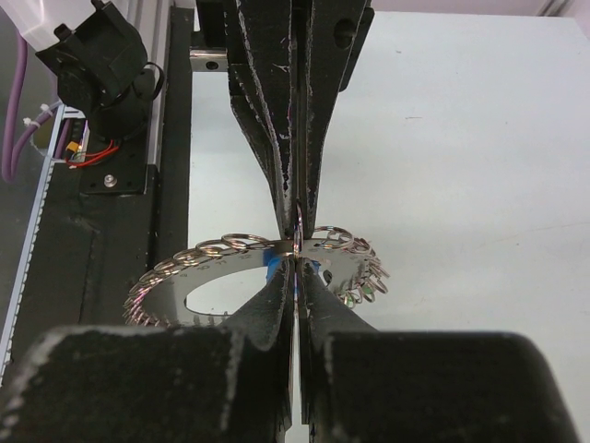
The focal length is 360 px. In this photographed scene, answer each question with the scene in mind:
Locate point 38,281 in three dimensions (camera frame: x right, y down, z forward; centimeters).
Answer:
(-26.7, 6.0, 36.5)

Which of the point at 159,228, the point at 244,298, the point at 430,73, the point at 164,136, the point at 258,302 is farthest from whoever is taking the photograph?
the point at 430,73

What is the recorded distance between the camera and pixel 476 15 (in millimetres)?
661

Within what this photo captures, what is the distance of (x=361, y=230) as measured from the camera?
1.438 ft

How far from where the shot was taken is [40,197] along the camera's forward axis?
408mm

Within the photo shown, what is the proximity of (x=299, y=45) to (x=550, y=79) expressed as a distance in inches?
25.76

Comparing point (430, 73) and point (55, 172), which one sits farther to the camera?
point (430, 73)

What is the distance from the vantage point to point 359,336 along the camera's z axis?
35mm

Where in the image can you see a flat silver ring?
(207, 283)

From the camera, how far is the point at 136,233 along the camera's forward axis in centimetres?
40.0

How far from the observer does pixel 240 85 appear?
162mm

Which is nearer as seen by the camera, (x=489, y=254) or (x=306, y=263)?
(x=306, y=263)

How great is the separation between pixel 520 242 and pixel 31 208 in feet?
1.929

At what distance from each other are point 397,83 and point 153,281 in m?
0.506

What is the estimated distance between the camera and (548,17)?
711 mm

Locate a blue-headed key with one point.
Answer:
[272,267]

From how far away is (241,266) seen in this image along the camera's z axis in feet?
0.584

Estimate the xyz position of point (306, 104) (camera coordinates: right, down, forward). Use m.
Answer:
(0.003, -0.045, 0.138)

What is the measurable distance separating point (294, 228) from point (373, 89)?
1.485 ft
